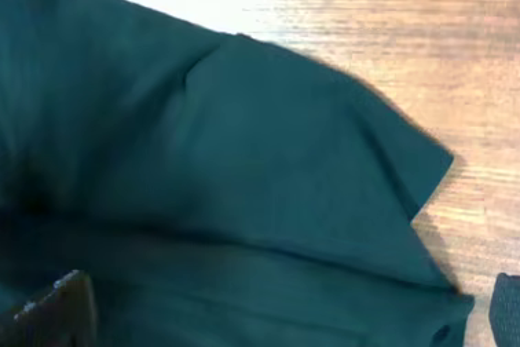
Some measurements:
The black T-shirt at column 117, row 143 lies roughly 26.1 cm from the fingertips.
